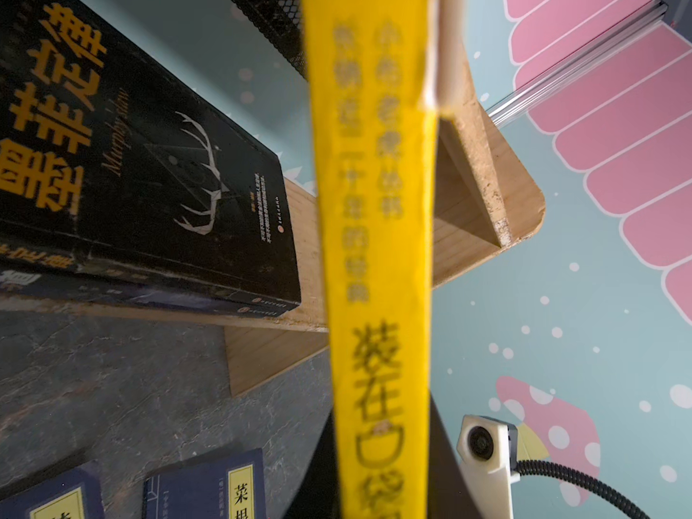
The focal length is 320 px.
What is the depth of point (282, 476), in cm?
46.0
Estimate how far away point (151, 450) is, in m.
0.340
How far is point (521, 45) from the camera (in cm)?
63.6
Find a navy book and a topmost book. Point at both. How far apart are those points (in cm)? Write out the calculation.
Navy book: at (219, 488), depth ≈ 36.3 cm
Topmost book: at (82, 164), depth ≈ 14.7 cm
Gap in the image plane ≈ 31.0 cm
Depth gap = 36.3 - 14.7 = 21.6 cm
Straight-line distance = √(gap in the image plane² + depth gap²) = √(31.0² + 21.6²) = 37.8 cm
